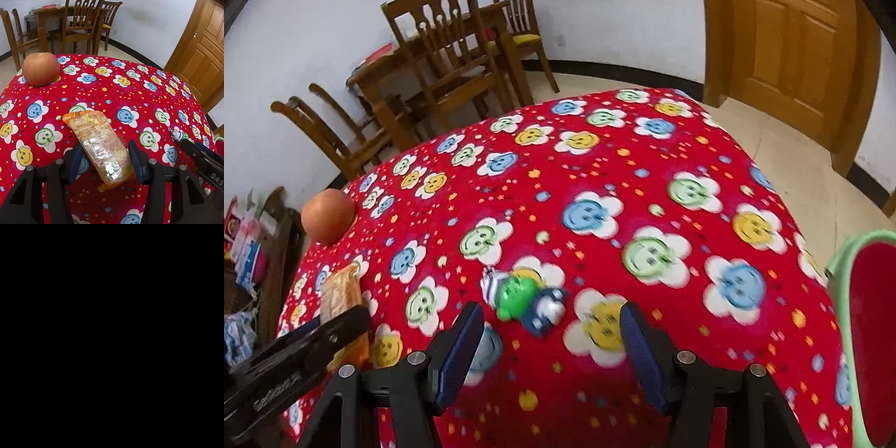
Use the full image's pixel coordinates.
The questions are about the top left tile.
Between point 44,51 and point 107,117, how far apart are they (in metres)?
1.061

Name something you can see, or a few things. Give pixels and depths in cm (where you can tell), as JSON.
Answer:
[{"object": "apple", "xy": [41, 68], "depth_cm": 13.9}, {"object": "clear snack packet", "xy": [101, 141]}, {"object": "red flowered tablecloth", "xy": [125, 89], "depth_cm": 20.4}]

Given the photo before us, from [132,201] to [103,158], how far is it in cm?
7.2

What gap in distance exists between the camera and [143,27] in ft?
4.006

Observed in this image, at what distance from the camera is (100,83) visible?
0.198 meters

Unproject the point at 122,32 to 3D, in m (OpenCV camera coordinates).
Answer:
(0.200, -1.424, 1.506)

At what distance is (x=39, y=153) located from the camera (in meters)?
0.101

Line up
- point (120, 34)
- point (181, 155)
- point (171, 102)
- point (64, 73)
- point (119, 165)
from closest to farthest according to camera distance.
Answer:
point (119, 165) → point (181, 155) → point (64, 73) → point (171, 102) → point (120, 34)

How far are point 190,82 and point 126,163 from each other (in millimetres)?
1849

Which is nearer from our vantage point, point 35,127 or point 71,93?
point 35,127

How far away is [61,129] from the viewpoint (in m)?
0.128

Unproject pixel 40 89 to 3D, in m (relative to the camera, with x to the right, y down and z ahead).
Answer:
(-0.129, -0.042, 0.159)

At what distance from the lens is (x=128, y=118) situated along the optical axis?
0.542ft

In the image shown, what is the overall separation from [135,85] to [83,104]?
0.402 ft

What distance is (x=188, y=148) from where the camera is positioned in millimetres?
122

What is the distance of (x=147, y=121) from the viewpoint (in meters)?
0.169

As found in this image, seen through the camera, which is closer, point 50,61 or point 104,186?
point 104,186

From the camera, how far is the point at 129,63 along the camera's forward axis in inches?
10.93
